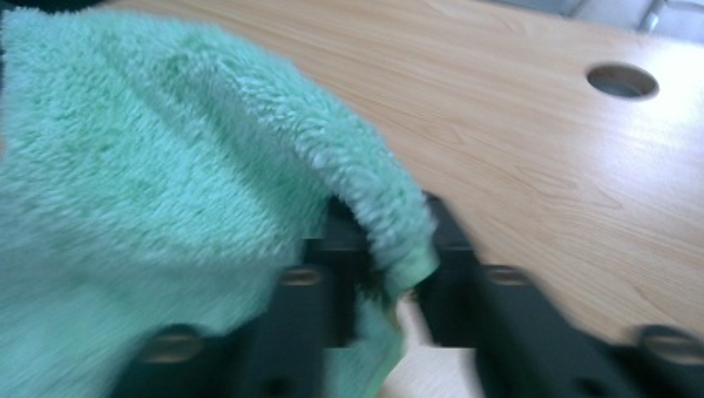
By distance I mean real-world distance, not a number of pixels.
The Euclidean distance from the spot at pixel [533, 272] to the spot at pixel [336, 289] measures 15.1 centimeters.
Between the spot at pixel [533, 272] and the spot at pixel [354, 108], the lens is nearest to the spot at pixel [533, 272].
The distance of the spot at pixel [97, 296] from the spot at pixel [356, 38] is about 31.7 centimeters.
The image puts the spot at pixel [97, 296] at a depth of 10.5 centimeters.
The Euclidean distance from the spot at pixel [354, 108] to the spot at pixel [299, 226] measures 20.0 centimeters.
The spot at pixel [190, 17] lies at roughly 40.6 centimeters from the camera.
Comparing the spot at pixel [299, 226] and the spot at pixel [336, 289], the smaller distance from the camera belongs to the spot at pixel [336, 289].
